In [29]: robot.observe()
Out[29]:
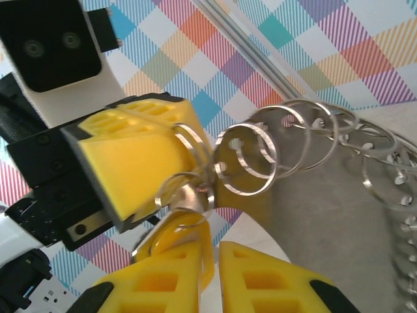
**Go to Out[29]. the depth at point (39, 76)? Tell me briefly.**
Measured from the camera, point (39, 76) is 12.8 centimeters away.

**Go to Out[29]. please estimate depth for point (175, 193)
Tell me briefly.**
The camera's distance to point (175, 193) comes out to 8.9 centimeters.

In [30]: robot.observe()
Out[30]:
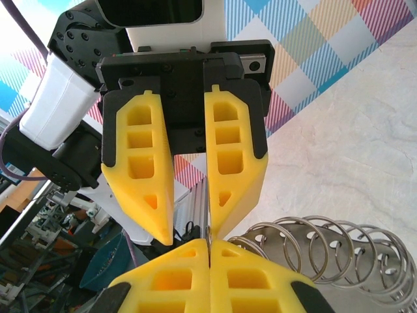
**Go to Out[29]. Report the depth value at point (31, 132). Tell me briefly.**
The distance between the lens and point (31, 132) is 19.4 centimeters.

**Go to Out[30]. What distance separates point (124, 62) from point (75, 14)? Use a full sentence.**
The actual distance between point (124, 62) and point (75, 14) is close to 12.1 centimeters.

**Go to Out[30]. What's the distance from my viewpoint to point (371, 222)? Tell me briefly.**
The z-distance from the camera to point (371, 222) is 35.4 centimeters.

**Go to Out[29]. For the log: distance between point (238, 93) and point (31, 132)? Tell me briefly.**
From point (238, 93) to point (31, 132) it is 70.7 centimeters.

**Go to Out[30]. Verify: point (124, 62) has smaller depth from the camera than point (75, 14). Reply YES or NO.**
YES

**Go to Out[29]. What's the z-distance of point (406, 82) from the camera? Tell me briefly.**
The range from the camera to point (406, 82) is 54.7 centimeters.

